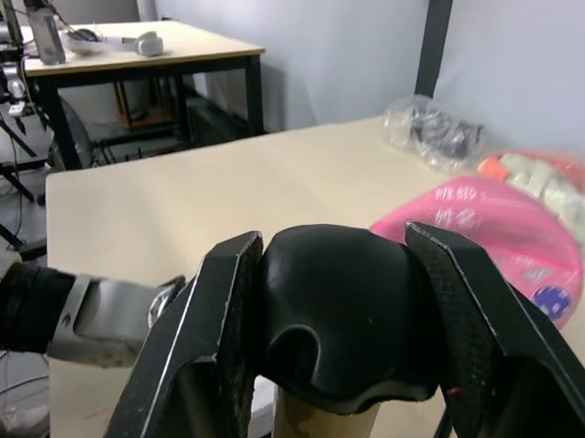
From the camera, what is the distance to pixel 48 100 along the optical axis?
46.06 inches

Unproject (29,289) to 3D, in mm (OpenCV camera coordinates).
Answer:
(-181, 48, 263)

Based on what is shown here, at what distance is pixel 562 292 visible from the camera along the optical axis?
0.826ft

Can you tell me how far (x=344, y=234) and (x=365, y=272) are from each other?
0.012 metres

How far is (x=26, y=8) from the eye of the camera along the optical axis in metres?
1.080

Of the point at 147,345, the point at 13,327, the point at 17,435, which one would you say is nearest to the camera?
the point at 147,345

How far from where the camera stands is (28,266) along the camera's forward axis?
0.278 m

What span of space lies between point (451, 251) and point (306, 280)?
0.094 ft

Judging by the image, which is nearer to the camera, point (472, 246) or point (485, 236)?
point (472, 246)

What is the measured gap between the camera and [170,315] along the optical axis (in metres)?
0.064

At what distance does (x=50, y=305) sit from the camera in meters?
0.263

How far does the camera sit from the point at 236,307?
6.8 centimetres

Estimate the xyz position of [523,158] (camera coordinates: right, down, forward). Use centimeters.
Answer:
(34.6, -9.1, 57.0)

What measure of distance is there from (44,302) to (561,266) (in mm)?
355

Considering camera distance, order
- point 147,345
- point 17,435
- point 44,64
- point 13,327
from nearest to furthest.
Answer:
point 147,345
point 13,327
point 17,435
point 44,64

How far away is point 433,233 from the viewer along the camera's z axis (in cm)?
8.5

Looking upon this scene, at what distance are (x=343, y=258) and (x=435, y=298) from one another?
2.1 cm

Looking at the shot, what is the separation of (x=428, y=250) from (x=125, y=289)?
252 millimetres

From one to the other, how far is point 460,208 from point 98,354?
28.0cm

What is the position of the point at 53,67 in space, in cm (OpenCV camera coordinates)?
(-70.9, -45.1, 112.8)

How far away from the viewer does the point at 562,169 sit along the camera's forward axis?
1.789 feet

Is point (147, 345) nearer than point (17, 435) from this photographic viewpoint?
Yes

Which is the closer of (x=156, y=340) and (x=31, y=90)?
(x=156, y=340)
